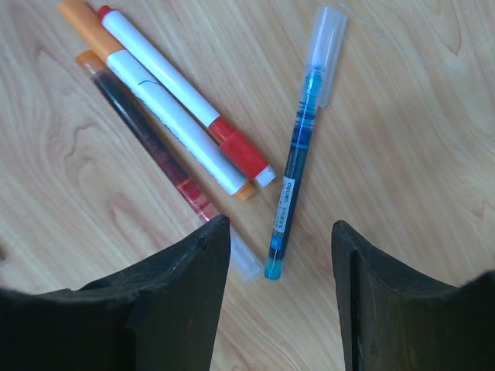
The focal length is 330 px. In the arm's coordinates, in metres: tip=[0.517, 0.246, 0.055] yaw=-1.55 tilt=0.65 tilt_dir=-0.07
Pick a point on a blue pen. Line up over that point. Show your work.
Blue pen: at (329, 27)
Going straight down, the gripper lands at: (279, 206)
Offset right in the picture ≈ 0.026 m
Offset up in the picture ≈ 0.088 m
Picture right, in the arm's axes = (cos(yaw), sin(yaw)) = (cos(-1.55), sin(-1.55)) = (0.021, -1.000)
Picture up, in the arm's axes = (-sin(yaw), cos(yaw)) = (1.000, 0.021)
Move = offset right × picture right + offset up × picture up = 0.026 × (0.021, -1.000) + 0.088 × (1.000, 0.021) = (0.089, -0.024) m
Target = tip + move = (0.517, 0.246) + (0.089, -0.024) = (0.606, 0.222) m
Length of the move = √(0.089² + (-0.024)²) = 0.092 m
Lined up already (within 0.02 m)? 0.092 ≥ 0.02, so no
